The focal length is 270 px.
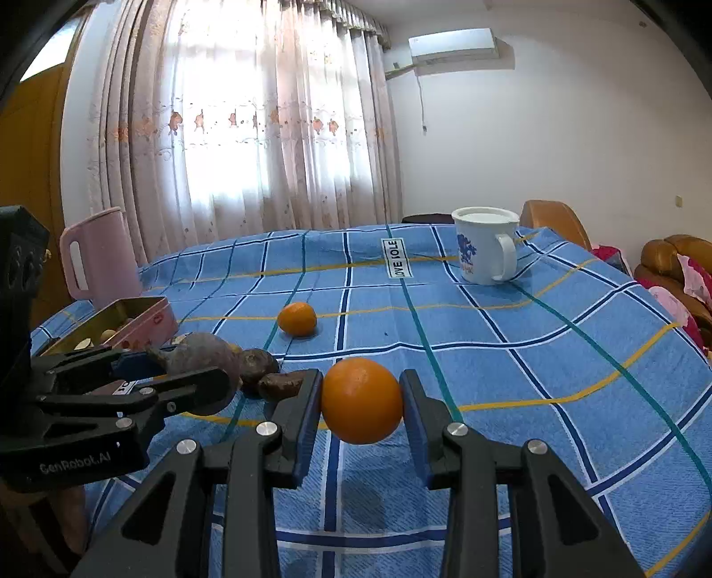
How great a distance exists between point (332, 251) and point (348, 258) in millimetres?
32

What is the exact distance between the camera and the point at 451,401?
6.50 inches

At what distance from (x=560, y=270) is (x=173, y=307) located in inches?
22.72

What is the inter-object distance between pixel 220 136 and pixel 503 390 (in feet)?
5.000

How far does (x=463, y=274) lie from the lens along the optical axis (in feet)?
1.258

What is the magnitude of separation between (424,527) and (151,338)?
1.079ft

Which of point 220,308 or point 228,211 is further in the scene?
point 228,211

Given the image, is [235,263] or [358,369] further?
[235,263]

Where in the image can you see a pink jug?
(100, 258)

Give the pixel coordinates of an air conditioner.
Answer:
(454, 45)

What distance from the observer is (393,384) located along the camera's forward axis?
107 mm

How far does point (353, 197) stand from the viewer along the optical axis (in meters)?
2.035

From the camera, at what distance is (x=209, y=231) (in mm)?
1173

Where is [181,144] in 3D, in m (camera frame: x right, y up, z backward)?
(-0.809, 0.738, -0.883)

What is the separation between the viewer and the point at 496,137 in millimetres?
1797

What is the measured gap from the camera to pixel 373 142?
200.8 centimetres

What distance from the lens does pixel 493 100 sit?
163.6cm

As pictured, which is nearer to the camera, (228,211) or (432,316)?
(432,316)

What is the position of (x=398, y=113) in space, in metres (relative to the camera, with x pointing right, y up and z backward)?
(0.376, 1.863, -2.145)
